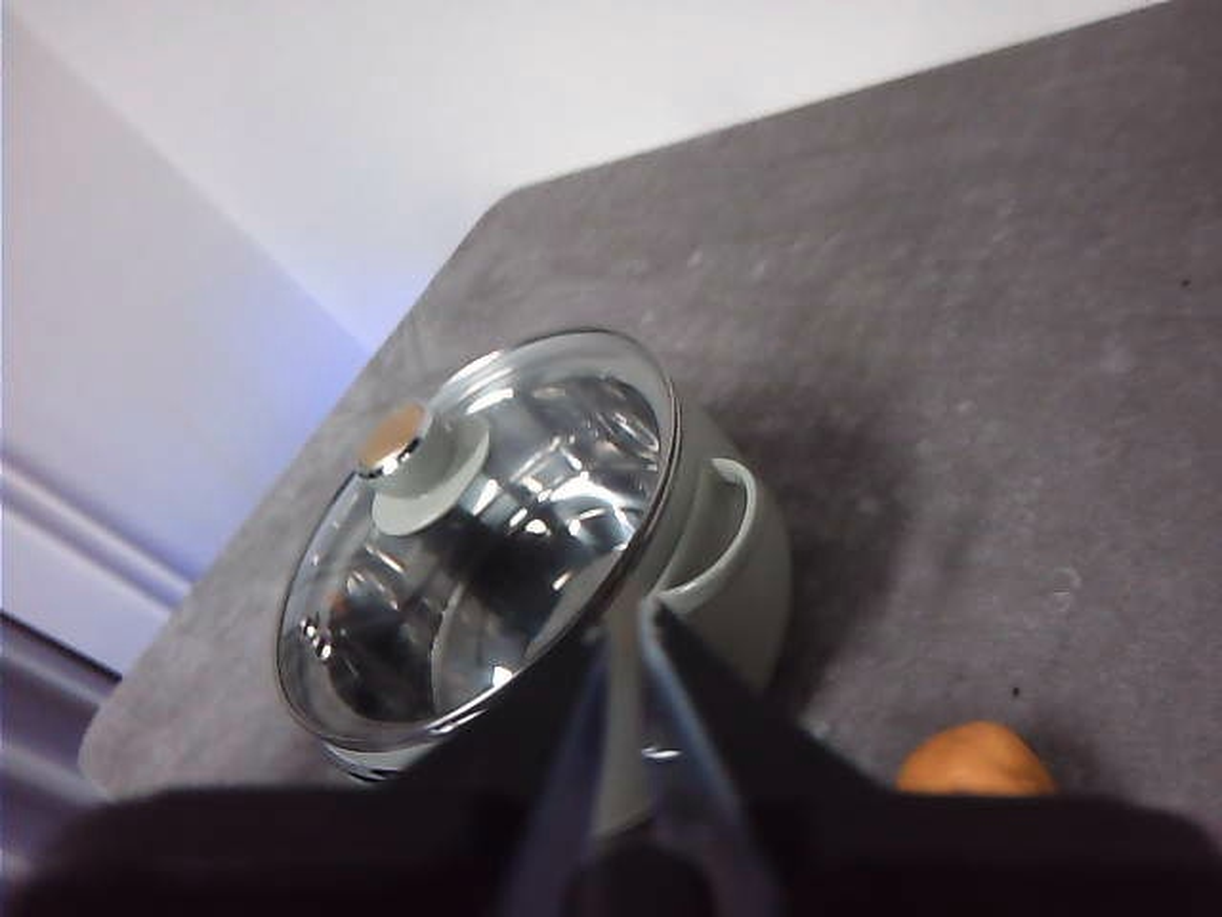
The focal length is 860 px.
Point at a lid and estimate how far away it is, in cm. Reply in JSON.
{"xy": [493, 501], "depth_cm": 49.9}
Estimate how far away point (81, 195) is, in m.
1.321
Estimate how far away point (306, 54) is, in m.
1.065
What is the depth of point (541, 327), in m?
0.814
